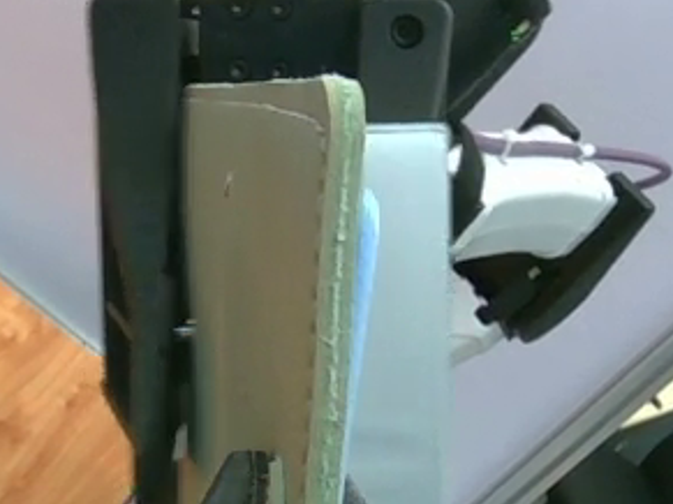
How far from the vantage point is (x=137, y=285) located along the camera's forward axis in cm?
21.0

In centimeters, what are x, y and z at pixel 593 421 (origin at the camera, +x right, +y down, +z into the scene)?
(23.5, 15.7, 91.2)

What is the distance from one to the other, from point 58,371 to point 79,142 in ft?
0.71

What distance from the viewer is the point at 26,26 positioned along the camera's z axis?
2.954 ft

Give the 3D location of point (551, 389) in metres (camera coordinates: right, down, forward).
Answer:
(0.197, 0.128, 0.917)

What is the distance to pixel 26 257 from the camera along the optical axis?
974mm

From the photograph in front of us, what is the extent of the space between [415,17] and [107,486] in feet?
2.05

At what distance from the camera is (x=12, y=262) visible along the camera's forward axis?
97.9 cm

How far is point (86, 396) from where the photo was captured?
84.6 cm

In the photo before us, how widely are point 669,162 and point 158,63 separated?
2.251 feet

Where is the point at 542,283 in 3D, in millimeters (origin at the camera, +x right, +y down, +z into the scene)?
(123, 20, 605)

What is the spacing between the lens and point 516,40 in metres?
0.33

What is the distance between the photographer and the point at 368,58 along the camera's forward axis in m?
0.23

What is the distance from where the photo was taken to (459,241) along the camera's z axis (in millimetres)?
442

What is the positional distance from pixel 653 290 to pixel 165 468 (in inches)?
29.37

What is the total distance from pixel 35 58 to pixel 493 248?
0.56m

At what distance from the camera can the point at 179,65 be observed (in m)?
0.23
